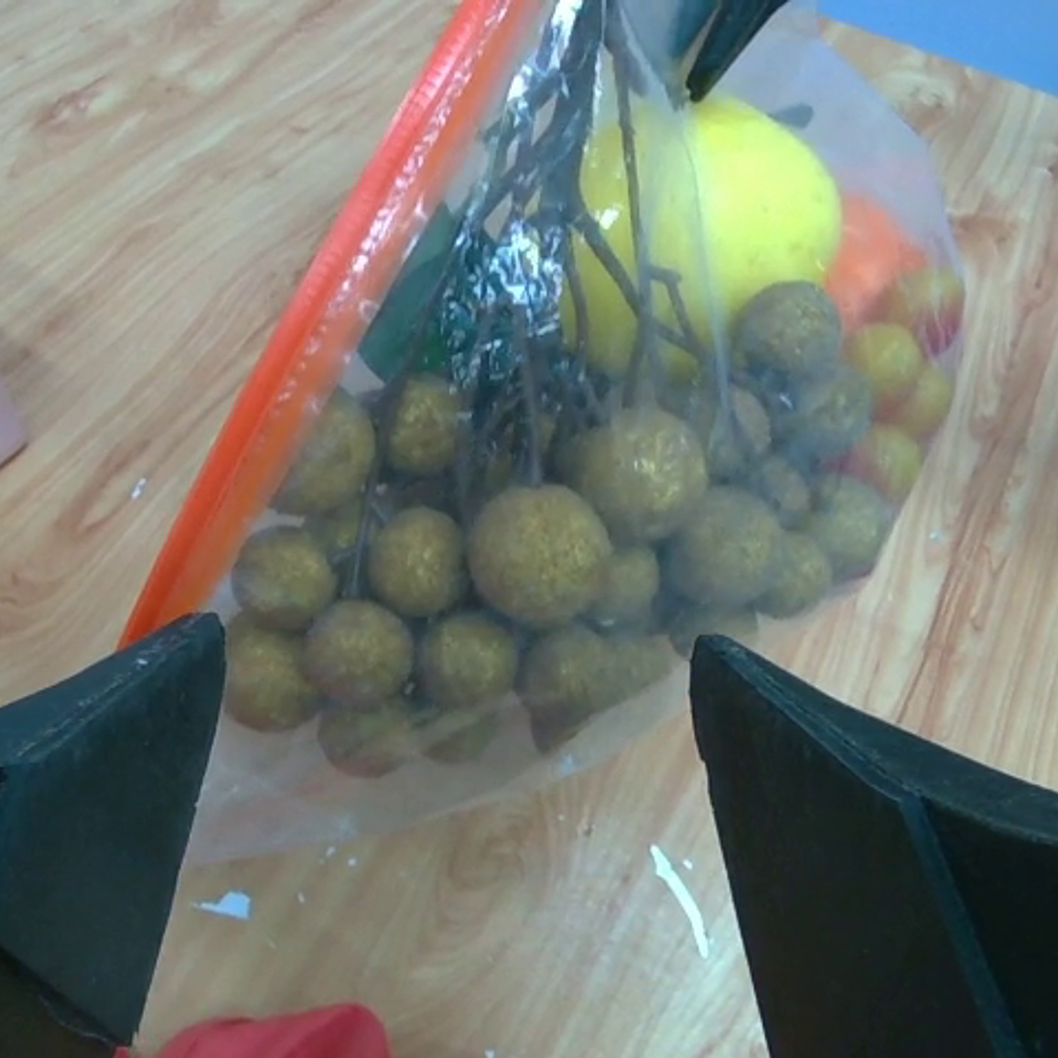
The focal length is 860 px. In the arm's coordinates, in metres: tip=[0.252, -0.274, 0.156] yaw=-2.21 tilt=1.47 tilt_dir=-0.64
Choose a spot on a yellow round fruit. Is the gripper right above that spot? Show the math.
Yellow round fruit: pixel (882, 351)
Where the gripper would land: (443, 854)
Gap right in the image: about 0.099 m
Gap up in the image: about 0.082 m
Image right, in the arm's axes = (cos(yaw), sin(yaw)) = (cos(-2.21), sin(-2.21)) = (-0.597, -0.803)
Image up, in the arm's axes = (-sin(yaw), cos(yaw)) = (0.803, -0.597)
Move = gap right * image right + gap up * image up = 0.099 * (-0.597, -0.803) + 0.082 * (0.803, -0.597) = (0.007, -0.128) m
New position = tip + move = (0.252, -0.274) + (0.007, -0.128) = (0.259, -0.402) m
Distance to move = sqrt(0.007^2 + (-0.128)^2) = 0.128 m
Lined up (within 0.02 m)? 0.128 >= 0.02, so no
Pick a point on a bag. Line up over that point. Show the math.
Bag: pixel (505, 468)
Where the gripper would land: (443, 854)
Gap right in the image: about 0.009 m
Gap up in the image: about 0.039 m
Image right, in the arm's axes = (cos(yaw), sin(yaw)) = (cos(-2.21), sin(-2.21)) = (-0.597, -0.803)
Image up, in the arm's axes = (-sin(yaw), cos(yaw)) = (0.803, -0.597)
Move = gap right * image right + gap up * image up = 0.009 * (-0.597, -0.803) + 0.039 * (0.803, -0.597) = (0.026, -0.031) m
New position = tip + move = (0.252, -0.274) + (0.026, -0.031) = (0.278, -0.305) m
Distance to move = sqrt(0.026^2 + (-0.031)^2) = 0.040 m
Lined up already (within 0.02 m)? 0.040 >= 0.02, so no
